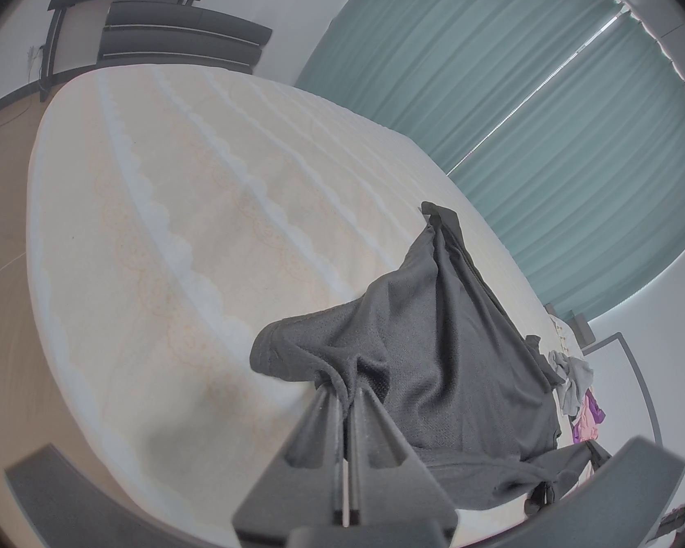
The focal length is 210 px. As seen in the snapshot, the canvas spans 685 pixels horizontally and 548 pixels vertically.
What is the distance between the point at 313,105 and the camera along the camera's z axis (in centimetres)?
38.5

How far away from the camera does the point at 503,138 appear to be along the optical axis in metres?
1.041

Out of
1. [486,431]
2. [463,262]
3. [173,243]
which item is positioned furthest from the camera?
[463,262]

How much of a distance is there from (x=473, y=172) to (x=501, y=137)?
0.319 m

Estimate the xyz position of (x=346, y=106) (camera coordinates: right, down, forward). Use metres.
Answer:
(0.026, -1.428, 1.517)

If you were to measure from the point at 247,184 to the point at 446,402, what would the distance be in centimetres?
22.3

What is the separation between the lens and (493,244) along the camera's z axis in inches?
28.77

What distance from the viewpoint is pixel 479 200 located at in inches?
51.73

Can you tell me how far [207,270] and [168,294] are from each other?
0.024 m

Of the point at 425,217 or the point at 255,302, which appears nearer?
the point at 255,302

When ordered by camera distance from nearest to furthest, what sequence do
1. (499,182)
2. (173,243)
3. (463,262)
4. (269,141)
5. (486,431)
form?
(173,243) < (486,431) < (269,141) < (463,262) < (499,182)

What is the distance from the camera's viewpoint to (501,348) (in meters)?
0.233

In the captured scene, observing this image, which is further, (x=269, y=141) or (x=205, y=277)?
(x=269, y=141)

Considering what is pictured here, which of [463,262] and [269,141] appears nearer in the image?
[269,141]

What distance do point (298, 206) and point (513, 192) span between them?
5.400 feet

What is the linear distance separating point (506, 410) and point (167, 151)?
416 millimetres

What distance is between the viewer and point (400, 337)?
14.5 centimetres

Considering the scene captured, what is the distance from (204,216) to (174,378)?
0.303 ft

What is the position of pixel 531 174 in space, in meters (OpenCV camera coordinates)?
(1.261, -0.675, 1.033)

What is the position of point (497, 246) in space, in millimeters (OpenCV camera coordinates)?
(670, -122, 785)

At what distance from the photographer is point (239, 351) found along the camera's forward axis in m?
0.091

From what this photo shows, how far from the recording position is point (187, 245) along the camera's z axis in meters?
0.100

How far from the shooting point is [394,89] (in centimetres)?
126.5
